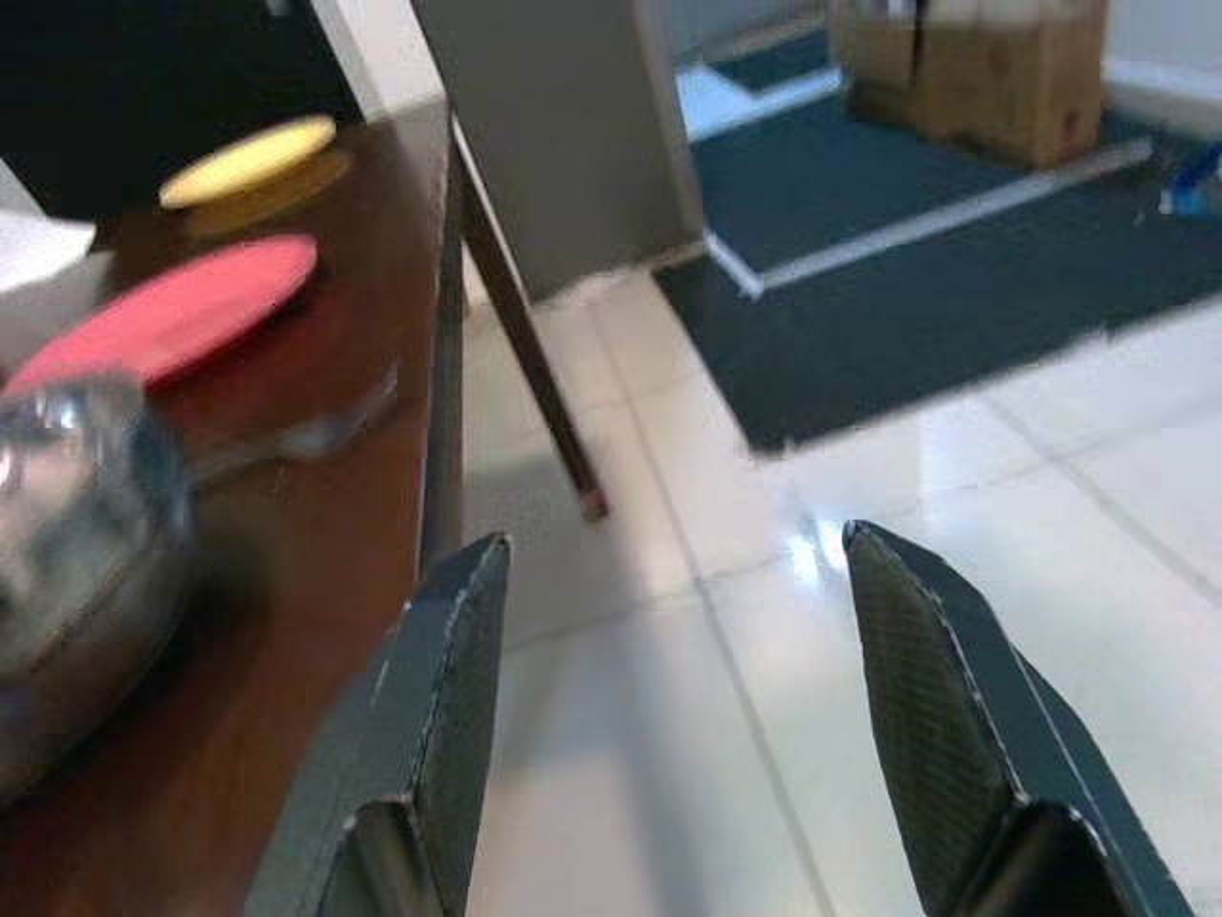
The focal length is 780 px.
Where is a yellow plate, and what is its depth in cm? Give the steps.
Location: (243, 163)
Opposite edges: (161, 199), (335, 125)
Apparent size = √((335 - 161)² + (199 - 125)²) = 189 px
Physical size ≈ 21.3 cm
Distance = focal length · physical size / apparent size = 780 · 21.3 / 189 = 87.9 cm
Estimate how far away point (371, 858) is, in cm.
6.2
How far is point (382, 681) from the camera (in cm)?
7.4
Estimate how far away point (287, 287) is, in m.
0.50
